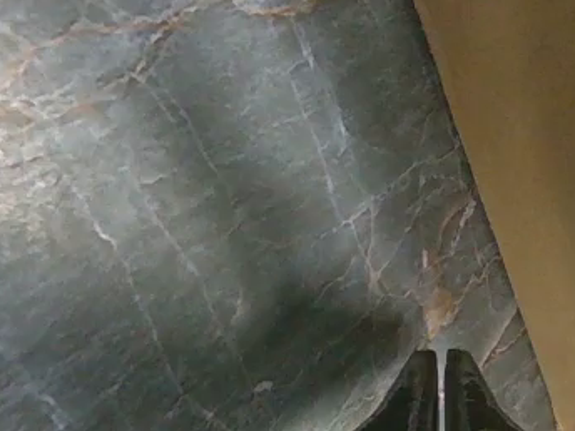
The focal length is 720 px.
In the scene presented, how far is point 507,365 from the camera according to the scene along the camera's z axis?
0.588 feet

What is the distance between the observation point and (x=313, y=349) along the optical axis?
134 mm

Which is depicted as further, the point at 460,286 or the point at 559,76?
the point at 460,286

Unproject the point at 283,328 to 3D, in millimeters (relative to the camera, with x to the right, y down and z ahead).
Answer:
(0, 20, 128)

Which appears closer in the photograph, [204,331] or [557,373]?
[204,331]

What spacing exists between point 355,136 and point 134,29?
0.044 metres

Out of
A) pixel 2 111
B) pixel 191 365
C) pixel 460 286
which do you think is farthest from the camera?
pixel 460 286

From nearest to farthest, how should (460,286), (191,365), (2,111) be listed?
1. (2,111)
2. (191,365)
3. (460,286)

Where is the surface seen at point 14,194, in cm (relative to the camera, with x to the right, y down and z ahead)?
(-3.2, -0.2, 9.8)

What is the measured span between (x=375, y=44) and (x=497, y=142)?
30 millimetres

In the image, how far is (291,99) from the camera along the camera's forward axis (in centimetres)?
12.2

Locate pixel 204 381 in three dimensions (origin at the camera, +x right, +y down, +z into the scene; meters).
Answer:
(-0.013, 0.027, 0.120)

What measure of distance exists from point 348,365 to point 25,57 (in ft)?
0.254

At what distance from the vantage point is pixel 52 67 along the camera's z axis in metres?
0.098

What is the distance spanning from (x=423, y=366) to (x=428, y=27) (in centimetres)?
6.3

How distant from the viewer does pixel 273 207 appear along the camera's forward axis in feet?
0.404

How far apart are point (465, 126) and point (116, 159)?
7.1 centimetres

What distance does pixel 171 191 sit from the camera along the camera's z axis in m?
0.111

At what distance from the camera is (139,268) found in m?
0.110

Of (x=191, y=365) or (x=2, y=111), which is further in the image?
(x=191, y=365)

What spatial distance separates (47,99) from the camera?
0.099m

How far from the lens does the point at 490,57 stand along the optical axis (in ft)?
0.405

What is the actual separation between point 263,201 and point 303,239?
0.011 metres
